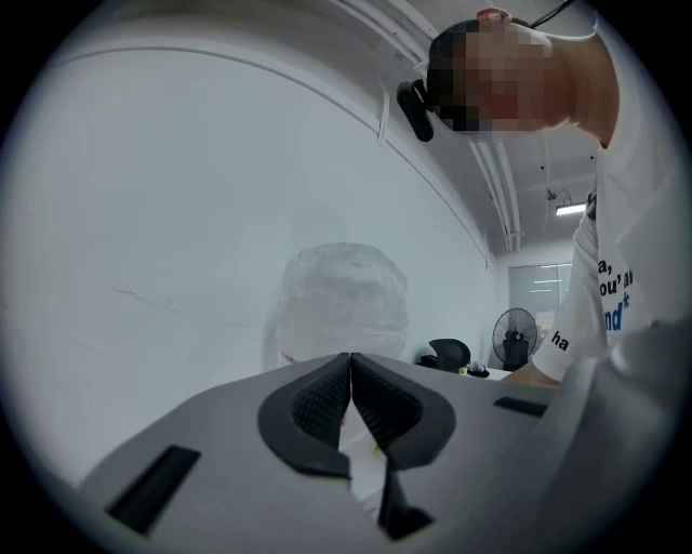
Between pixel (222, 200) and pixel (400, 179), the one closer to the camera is pixel (222, 200).
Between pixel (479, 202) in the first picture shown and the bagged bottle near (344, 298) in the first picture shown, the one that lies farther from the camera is pixel (479, 202) in the first picture shown.
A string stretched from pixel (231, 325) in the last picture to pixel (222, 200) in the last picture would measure 290 millimeters.
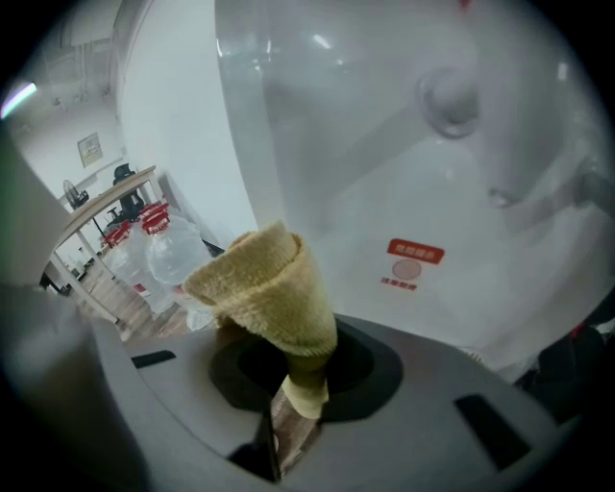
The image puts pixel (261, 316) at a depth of 60 millimeters.
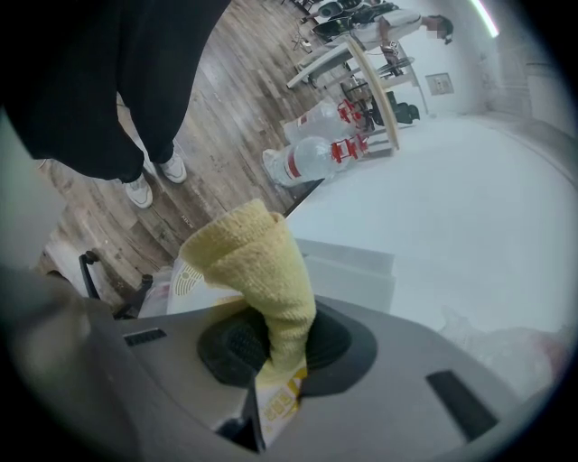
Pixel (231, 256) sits 61 millimeters from the camera.
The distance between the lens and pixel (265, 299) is 66 millimeters.
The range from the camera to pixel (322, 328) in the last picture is 72 millimeters.
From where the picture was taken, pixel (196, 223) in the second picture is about 786 millimeters away.
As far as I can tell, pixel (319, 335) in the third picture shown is 73 millimeters from the camera.
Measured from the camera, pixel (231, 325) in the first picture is 300 millimeters away.
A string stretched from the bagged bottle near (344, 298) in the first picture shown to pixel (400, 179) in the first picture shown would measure 805 millimeters.
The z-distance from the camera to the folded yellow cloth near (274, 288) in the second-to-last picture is 59 millimeters.
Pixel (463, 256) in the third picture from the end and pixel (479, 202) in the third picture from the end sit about 1368 millimeters from each other.
